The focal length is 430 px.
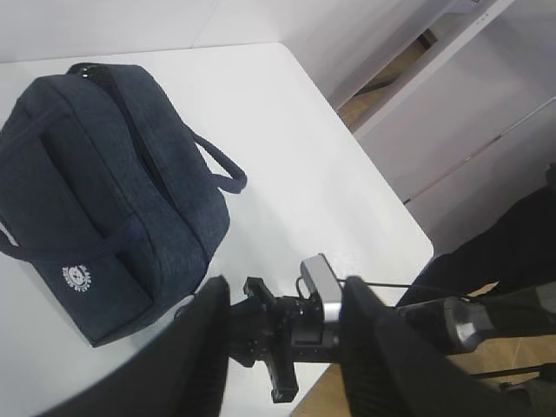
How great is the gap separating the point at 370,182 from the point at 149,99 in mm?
577

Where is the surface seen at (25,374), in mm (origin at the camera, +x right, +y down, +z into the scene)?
(-207, 148, 352)

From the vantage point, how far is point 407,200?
1.299 m

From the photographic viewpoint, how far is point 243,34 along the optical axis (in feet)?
2.637

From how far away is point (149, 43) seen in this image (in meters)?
0.650

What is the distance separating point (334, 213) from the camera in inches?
28.66

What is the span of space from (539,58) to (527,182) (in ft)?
1.115

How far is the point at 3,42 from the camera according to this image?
18.82 inches

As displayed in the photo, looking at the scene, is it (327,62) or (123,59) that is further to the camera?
(327,62)

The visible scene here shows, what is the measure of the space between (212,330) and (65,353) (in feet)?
1.151

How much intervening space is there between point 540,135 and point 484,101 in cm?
16.3

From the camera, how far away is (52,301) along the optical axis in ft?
1.295

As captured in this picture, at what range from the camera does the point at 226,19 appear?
71.9cm

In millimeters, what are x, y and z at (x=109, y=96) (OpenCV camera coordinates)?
(-132, -77, 338)

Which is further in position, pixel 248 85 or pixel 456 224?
pixel 456 224

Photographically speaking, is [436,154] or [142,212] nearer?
[142,212]

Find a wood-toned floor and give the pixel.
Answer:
[358, 106]

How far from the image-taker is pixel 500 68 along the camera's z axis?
0.998 meters
